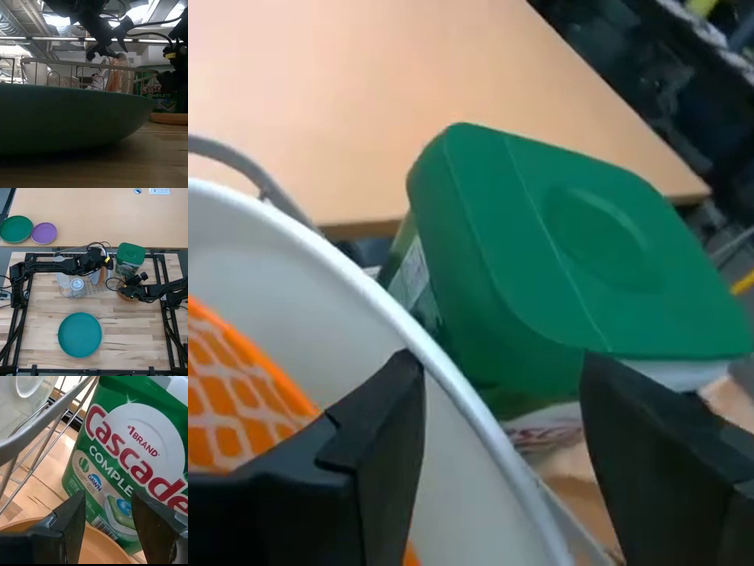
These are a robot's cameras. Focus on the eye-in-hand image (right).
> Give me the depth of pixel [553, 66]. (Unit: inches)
36.2
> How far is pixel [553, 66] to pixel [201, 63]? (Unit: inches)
25.0
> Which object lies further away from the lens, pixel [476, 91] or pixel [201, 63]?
pixel [476, 91]
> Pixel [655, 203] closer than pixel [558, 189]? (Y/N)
N
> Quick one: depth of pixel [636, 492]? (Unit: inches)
3.1
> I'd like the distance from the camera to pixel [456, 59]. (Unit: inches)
29.1
